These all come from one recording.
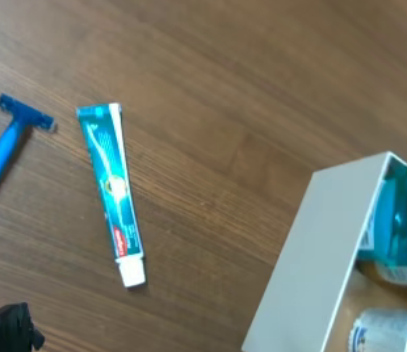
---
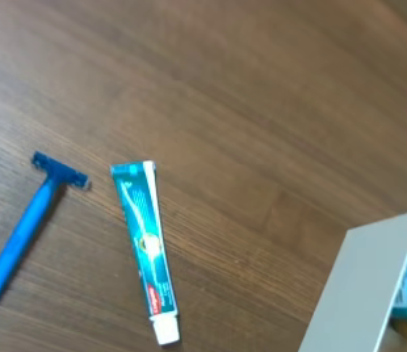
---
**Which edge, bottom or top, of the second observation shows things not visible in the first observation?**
Top.

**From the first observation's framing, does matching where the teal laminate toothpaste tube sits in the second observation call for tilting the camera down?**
No.

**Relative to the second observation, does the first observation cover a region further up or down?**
Down.

